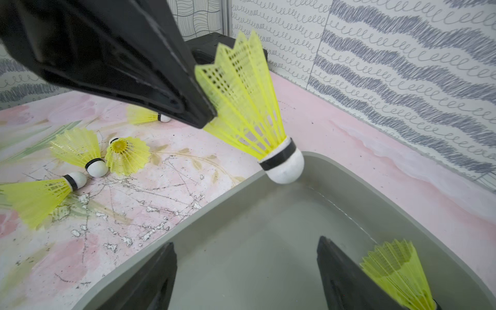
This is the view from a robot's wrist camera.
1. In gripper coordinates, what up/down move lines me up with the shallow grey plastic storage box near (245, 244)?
0.122 m down
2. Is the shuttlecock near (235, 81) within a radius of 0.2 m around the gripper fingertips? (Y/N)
Y
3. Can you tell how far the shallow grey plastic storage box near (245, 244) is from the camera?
about 0.235 m
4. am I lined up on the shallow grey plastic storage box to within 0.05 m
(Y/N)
N
